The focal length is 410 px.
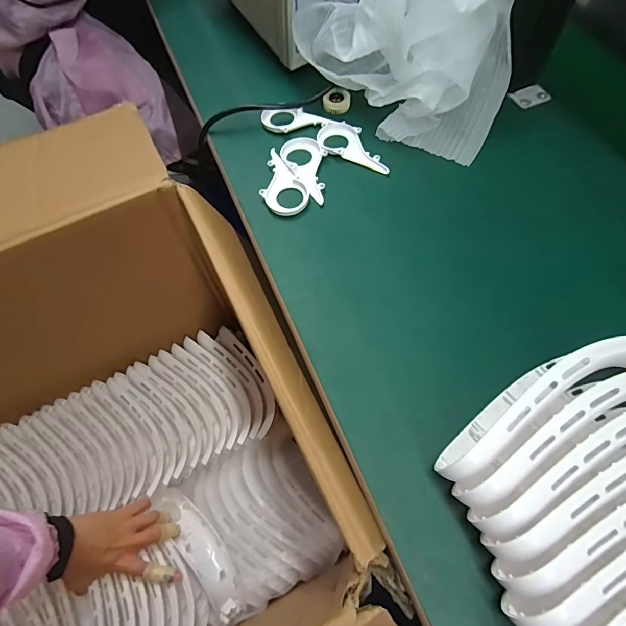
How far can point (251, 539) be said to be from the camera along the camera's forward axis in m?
0.563

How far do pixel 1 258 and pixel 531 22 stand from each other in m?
0.585

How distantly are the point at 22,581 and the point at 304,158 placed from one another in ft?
1.660

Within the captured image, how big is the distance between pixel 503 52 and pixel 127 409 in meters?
0.675

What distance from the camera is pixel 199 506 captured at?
0.593 m

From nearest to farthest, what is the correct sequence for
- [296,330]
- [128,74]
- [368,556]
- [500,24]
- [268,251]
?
[368,556] < [296,330] < [268,251] < [500,24] < [128,74]

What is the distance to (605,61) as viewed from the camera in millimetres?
567

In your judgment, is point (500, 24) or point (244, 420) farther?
point (244, 420)

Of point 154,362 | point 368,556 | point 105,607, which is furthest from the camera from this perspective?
point 154,362

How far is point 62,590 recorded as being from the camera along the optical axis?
51.7 centimetres

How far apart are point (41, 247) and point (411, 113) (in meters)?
0.428

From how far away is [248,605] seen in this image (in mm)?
527

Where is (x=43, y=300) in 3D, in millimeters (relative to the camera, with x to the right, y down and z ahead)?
(-360, -17, 549)

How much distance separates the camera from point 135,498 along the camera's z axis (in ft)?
1.873

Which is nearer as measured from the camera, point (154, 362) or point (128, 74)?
point (154, 362)

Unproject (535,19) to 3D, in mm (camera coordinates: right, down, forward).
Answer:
(222, -294, 410)

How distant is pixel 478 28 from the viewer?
0.425m

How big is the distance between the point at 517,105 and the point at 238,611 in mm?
702

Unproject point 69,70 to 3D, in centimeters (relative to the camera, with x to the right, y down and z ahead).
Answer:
(-41.7, -41.7, 70.3)

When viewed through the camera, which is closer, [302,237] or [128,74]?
[302,237]

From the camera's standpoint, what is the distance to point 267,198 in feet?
1.390

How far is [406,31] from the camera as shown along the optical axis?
0.404 meters

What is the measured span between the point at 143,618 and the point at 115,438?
0.231 metres
